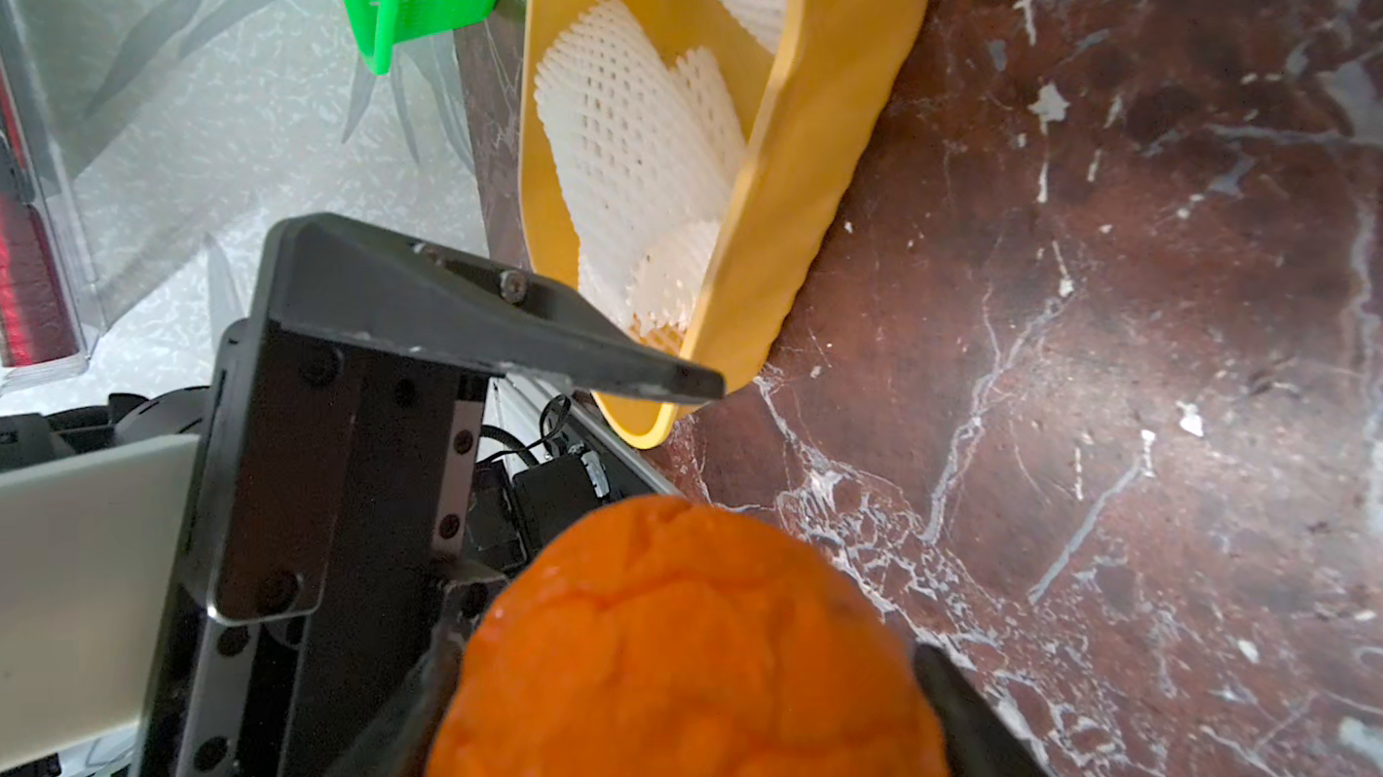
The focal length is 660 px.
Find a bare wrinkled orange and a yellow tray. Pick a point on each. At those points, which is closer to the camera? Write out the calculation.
Bare wrinkled orange: pixel (692, 718), depth ≈ 6.2 cm
Yellow tray: pixel (809, 92), depth ≈ 17.7 cm
Depths: 6.2 < 17.7
Closer: bare wrinkled orange
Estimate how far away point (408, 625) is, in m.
0.15
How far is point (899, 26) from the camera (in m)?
0.19
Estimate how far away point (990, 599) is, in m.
0.23
